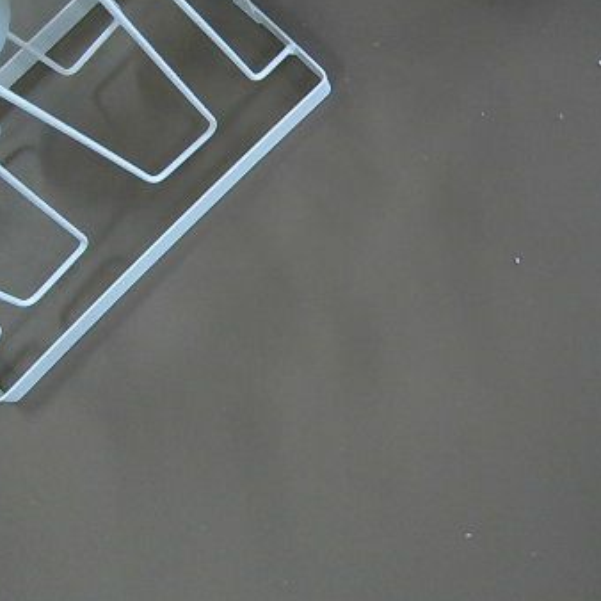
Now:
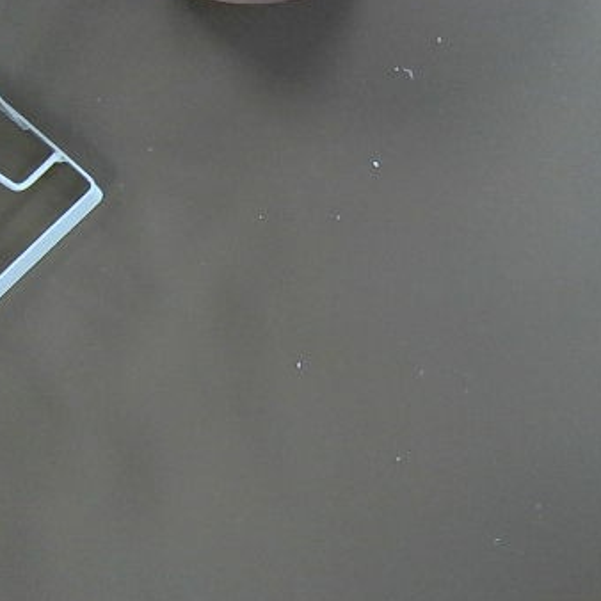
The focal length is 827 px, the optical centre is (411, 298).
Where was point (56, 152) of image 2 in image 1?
[289, 44]
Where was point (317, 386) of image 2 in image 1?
[534, 283]
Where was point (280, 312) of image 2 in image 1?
[499, 208]
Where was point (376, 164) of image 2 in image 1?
out of view
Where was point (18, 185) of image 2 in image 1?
[255, 75]
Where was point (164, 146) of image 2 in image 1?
[391, 41]
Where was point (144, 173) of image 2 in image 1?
[372, 67]
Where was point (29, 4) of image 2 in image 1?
out of view
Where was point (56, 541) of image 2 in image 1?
[285, 411]
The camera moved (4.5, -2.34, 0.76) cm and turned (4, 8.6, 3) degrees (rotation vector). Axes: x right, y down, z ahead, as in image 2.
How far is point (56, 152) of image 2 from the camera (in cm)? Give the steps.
In image 1: (289, 44)
Lens distortion: small
Corrected for the turn = (289, 44) rotated by (-4, -8.6, -3) degrees = (150, 108)
Parallax in x = 150 − 56 = 94 px
Pixels from centre = 150 − 411 = -261 px
Depth = (focal length × move right − pixels from centre × move ahead) ÷ parallax = (827 × 4.5 − (-261) × 0.76) ÷ 94 = (3721.5 − (-198.36)) ÷ 94 = 3919.86 ÷ 94 = 41.7 cm
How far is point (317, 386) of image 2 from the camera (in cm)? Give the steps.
In image 1: (534, 283)
Lens distortion: small
Corrected for the turn = (534, 283) rotated by (-4, -8.6, -3) degrees = (410, 338)
Parallax in x = 410 − 317 = 93 px
Pixels from centre = 410 − 411 = -1 px
Depth = (focal length × move right − pixels from centre × move ahead) ÷ parallax = (827 × 4.5 − (-1) × 0.76) ÷ 93 = (3721.5 − (-0.76)) ÷ 93 = 3722.26 ÷ 93 = 40.0 cm
